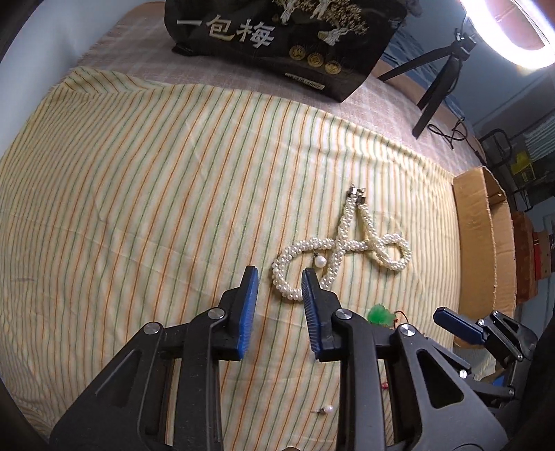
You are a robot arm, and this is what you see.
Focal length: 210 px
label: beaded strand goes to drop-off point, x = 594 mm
Question: I want to know how far the surface at [103, 249] is from the camera.
Answer: about 11.2 cm

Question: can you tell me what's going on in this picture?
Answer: a black robot gripper is reaching over a striped cloth with a beaded white strand on it, with a dark printed bag, a small tripod and a cardboard box around the edges.

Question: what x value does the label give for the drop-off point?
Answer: 594 mm

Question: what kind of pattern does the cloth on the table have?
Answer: it has thin stripes running along it.

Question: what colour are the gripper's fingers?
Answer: the gripper's fingers are black.

Question: Estimate how far from the lens the black printed bag near [277, 37] is.
Answer: about 15.9 cm

Question: The surface at [441, 148] or the surface at [155, 116]: which one is nearer the camera?
Answer: the surface at [155, 116]

